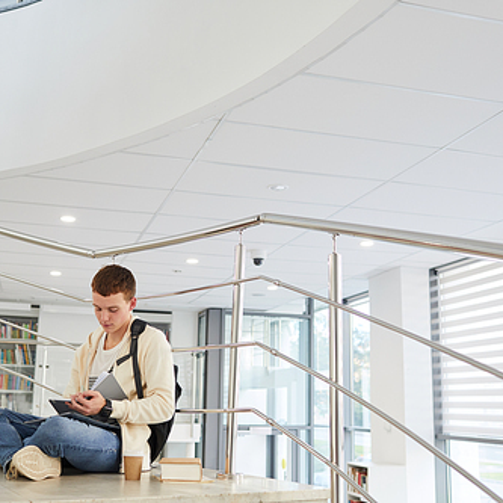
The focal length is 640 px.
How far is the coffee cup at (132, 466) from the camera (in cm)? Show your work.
Edges: (133, 454), (133, 480)
Physical size ≈ 7.7 cm
Size in the image = 480 − 454 = 26 px
Depth = focal length × physical size ÷ size in the image = 640 × 7.7 ÷ 26 = 189.5 cm
